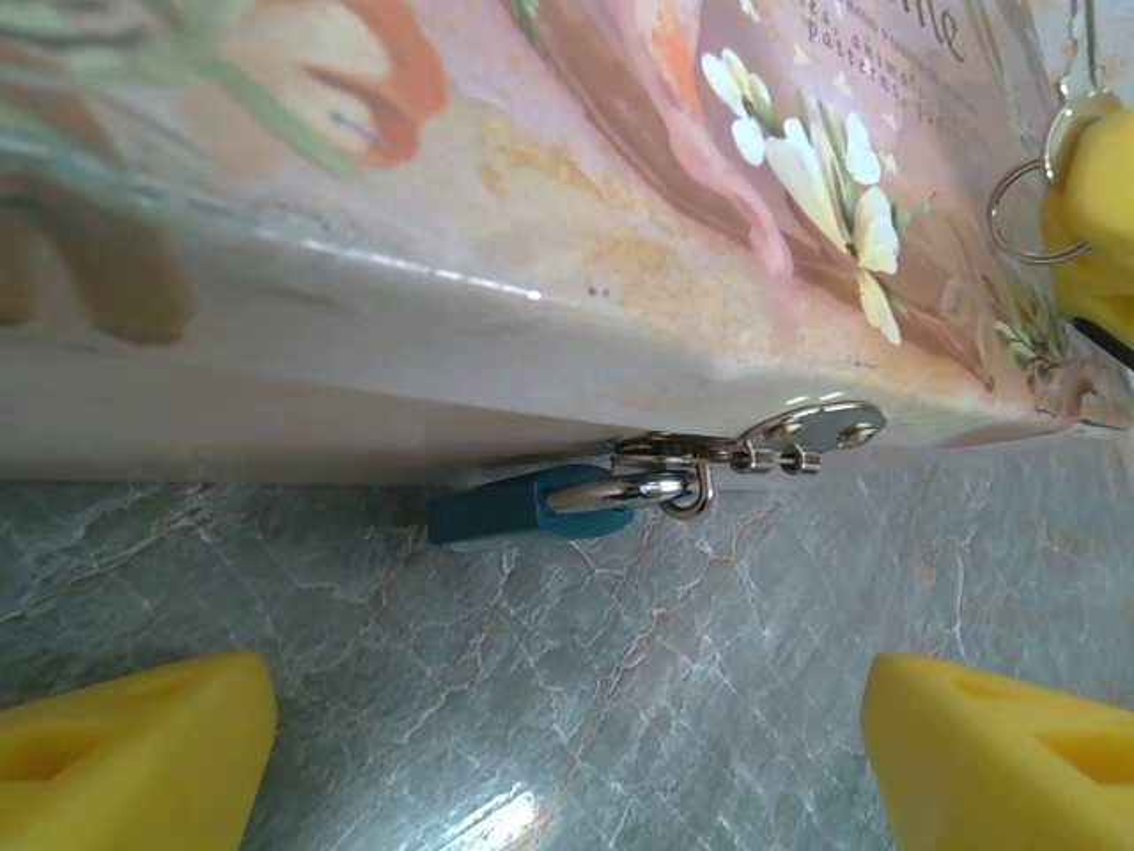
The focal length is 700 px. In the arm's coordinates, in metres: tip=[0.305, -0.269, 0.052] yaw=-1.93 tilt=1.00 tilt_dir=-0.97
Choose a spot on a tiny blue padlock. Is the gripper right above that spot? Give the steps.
Tiny blue padlock: at (512, 506)
Where the gripper would land: (416, 677)
Offset right in the image ~ -0.004 m
Offset up in the image ~ 0.025 m
Image right, in the arm's axes = (cos(yaw), sin(yaw)) = (cos(-1.93), sin(-1.93)) = (-0.352, -0.936)
Image up, in the arm's axes = (-sin(yaw), cos(yaw)) = (0.936, -0.352)
Move = offset right * image right + offset up * image up = -0.004 * (-0.352, -0.936) + 0.025 * (0.936, -0.352) = (0.025, -0.005) m
Target = tip + move = (0.305, -0.269) + (0.025, -0.005) = (0.330, -0.274) m
Length of the move = sqrt(0.025**2 + (-0.005)**2) = 0.025 m
Lined up (within 0.02 m)? 0.025 >= 0.02, so no
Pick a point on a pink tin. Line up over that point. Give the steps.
Pink tin: at (532, 265)
Where the gripper would land: (416, 677)
Offset right in the image ~ -0.041 m, ignoring height (the point only appears right of the landing spot because of the viewpoint)
Offset up in the image ~ 0.029 m
Image right, in the arm's axes = (cos(yaw), sin(yaw)) = (cos(-1.93), sin(-1.93)) = (-0.352, -0.936)
Image up, in the arm's axes = (-sin(yaw), cos(yaw)) = (0.936, -0.352)
Move = offset right * image right + offset up * image up = -0.041 * (-0.352, -0.936) + 0.029 * (0.936, -0.352) = (0.042, 0.028) m
Target = tip + move = (0.305, -0.269) + (0.042, 0.028) = (0.347, -0.241) m
Length of the move = sqrt(0.042**2 + 0.028**2) = 0.050 m
Lined up to begin with (within 0.02 m)? 0.050 >= 0.02, so no
